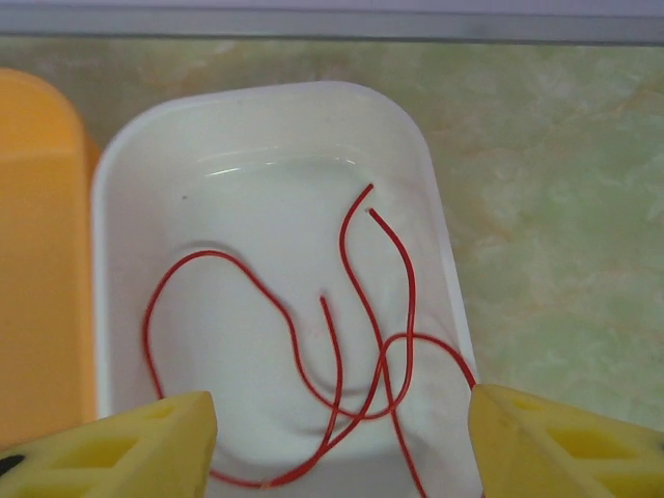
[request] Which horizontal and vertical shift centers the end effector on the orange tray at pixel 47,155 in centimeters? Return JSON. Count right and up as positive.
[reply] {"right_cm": -18.3, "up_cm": 2.1}
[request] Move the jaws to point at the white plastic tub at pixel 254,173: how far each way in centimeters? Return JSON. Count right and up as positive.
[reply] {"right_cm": -5.3, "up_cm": 0.8}
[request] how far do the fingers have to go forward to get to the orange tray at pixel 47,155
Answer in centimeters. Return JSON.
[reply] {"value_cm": 18.5}
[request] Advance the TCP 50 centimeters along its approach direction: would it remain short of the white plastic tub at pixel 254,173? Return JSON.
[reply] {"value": false}
